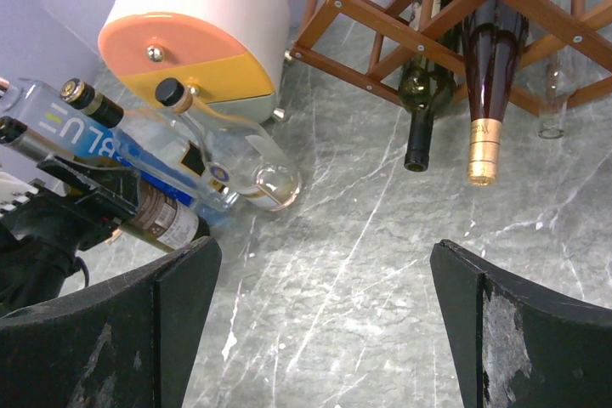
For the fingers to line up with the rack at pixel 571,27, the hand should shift 22.7 cm to the right.
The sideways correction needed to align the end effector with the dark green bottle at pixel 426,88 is 11.3 cm to the right.
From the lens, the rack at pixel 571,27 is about 34.8 cm away.
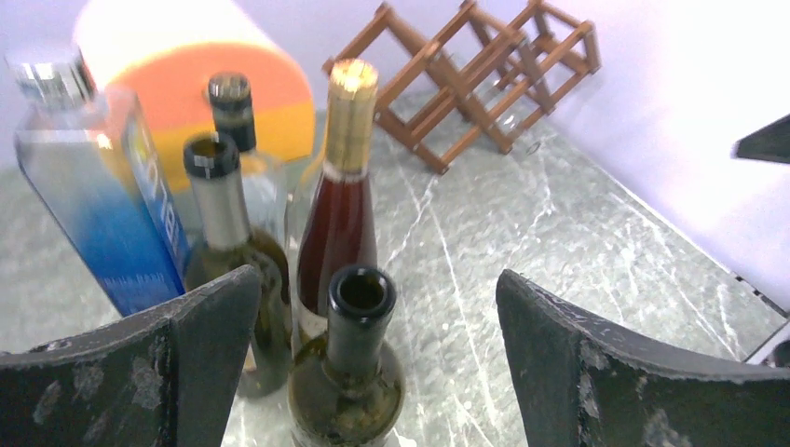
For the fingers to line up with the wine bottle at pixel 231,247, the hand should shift 10.0 cm to the left.
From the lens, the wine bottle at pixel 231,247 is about 26.0 cm away.
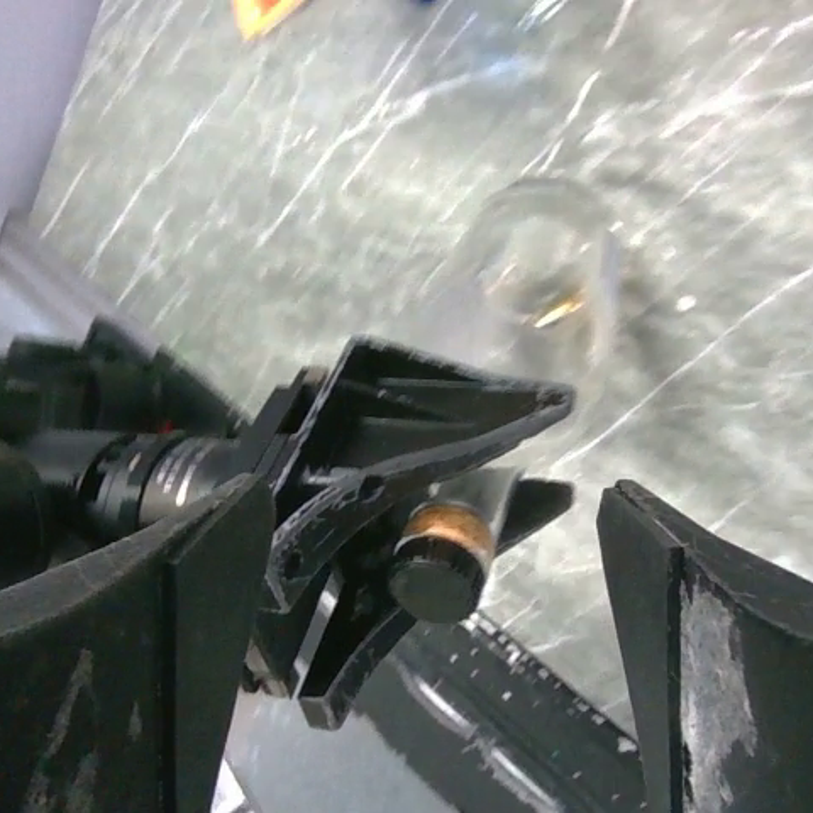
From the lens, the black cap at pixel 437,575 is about 21.3 cm away.
